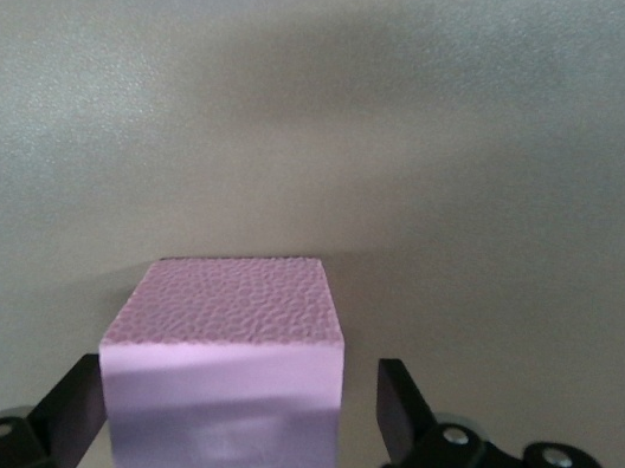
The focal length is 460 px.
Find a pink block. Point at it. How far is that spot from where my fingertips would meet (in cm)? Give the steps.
Where the fingertips would meet: pixel (243, 382), depth: about 16.4 cm
Pink block: pixel (223, 349), depth: about 11.0 cm
Forward = object depth - fingertip depth = 11.0 - 16.4 = -5.4 cm
Right of the fingertips: about -0.2 cm
Down from the fingertips: about -2.9 cm
Distance = sqrt(forward^2 + right^2 + down^2) = sqrt((-5.4)^2 + (-0.2)^2 + (-2.9)^2) = 6.1 cm
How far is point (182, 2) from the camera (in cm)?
14.7
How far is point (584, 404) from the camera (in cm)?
18.4
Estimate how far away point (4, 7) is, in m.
0.147
